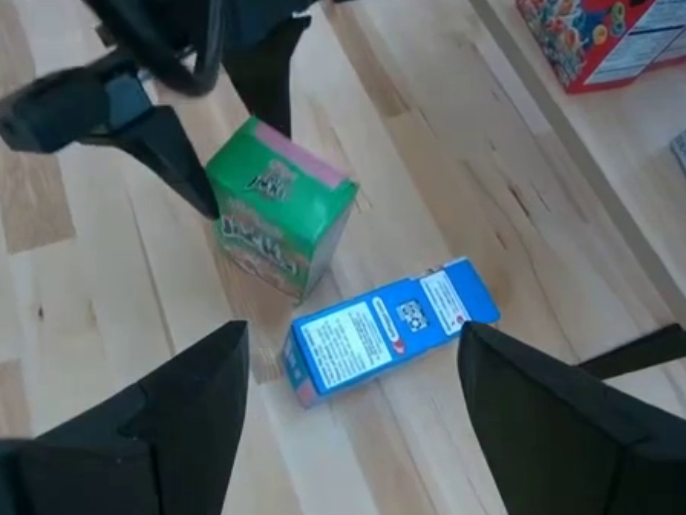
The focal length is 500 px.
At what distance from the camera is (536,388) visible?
0.08 m

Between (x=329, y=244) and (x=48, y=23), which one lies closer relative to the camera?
(x=329, y=244)

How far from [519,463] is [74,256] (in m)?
0.34

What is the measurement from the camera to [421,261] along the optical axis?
391 mm

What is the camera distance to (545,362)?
8.5cm

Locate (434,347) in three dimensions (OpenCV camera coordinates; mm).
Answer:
(52, 52, 289)

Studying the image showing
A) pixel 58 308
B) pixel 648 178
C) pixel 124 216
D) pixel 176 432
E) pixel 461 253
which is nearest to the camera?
pixel 176 432

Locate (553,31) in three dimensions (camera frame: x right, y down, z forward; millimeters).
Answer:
(115, -124, 279)

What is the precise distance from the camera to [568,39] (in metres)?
0.27

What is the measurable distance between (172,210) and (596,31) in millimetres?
291

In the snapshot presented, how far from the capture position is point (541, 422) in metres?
0.08

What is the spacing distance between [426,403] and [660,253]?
0.17 metres

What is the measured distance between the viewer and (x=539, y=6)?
28.4 cm

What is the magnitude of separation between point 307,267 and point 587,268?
0.26m

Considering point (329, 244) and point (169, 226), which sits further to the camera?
point (169, 226)

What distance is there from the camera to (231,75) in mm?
282

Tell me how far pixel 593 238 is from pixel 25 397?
44.6 centimetres

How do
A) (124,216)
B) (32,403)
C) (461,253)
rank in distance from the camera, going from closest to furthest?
(32,403), (124,216), (461,253)

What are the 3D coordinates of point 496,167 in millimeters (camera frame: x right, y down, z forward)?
(133, -78, 441)

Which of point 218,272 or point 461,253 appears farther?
point 461,253

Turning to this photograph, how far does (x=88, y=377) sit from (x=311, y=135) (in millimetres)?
254

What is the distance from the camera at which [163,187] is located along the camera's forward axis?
37.4cm

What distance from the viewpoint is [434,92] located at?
1.518 ft
